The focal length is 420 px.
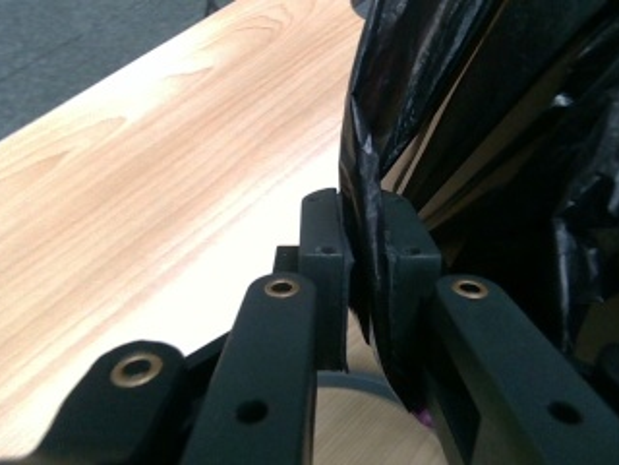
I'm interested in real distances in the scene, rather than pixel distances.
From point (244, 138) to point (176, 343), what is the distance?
168 mm

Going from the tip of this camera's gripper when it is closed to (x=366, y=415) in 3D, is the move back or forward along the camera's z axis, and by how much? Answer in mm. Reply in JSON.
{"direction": "forward", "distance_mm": 171}

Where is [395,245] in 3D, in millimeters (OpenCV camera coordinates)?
(17, 2, 83)

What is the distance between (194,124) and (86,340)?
18.0 centimetres

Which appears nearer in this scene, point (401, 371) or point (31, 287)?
point (401, 371)

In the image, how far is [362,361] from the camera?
294 millimetres

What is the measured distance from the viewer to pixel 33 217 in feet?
1.017

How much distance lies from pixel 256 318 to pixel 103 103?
34.2 cm

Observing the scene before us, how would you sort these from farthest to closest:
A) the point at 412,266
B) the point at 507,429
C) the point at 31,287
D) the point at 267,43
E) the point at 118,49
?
1. the point at 118,49
2. the point at 267,43
3. the point at 31,287
4. the point at 412,266
5. the point at 507,429

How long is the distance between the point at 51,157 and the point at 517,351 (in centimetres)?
35.9

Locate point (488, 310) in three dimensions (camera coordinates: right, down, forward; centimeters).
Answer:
(3.0, 1.3, 6.9)

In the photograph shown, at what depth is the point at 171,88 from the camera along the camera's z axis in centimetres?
35.8

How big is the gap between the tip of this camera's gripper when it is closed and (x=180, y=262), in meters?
0.225

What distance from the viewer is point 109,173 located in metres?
0.327

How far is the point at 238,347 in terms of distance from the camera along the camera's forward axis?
62mm

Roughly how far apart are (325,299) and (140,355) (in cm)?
3.6

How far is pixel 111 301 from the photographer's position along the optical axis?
295 millimetres

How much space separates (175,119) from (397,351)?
0.316 meters

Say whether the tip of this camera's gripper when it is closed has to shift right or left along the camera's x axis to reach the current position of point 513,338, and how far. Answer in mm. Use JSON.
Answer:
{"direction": "right", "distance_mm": 17}

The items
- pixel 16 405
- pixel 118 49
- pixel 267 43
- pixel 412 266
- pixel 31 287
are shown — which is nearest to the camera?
pixel 412 266

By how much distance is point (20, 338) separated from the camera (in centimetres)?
28.2

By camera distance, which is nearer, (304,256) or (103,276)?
(304,256)

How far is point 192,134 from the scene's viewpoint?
34.4 cm

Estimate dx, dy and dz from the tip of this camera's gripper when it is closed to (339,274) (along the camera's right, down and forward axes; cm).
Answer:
(-0.8, 0.6, -2.8)

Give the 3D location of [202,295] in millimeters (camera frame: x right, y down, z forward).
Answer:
(-76, 45, 301)

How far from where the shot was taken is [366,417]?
282mm

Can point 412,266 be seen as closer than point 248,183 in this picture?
Yes
